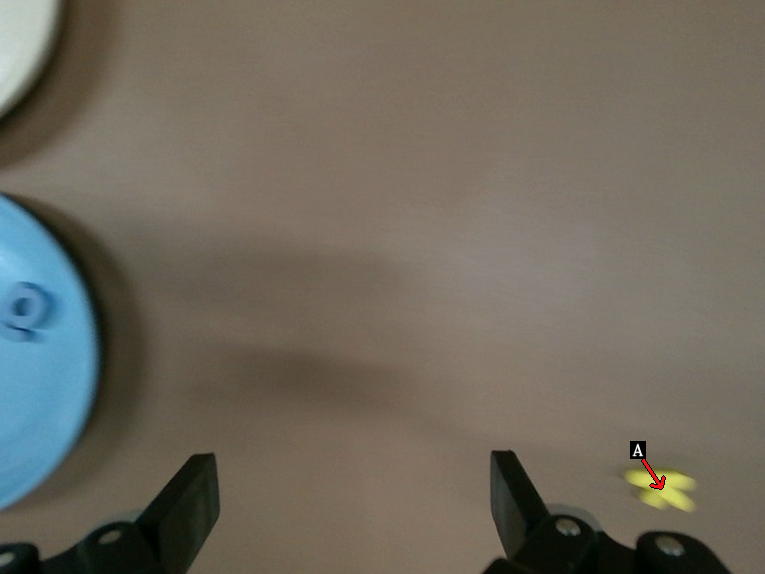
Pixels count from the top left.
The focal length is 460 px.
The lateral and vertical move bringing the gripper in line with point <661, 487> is 176 mm to the right and 70 mm down.
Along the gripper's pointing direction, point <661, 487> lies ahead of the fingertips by 99 mm.
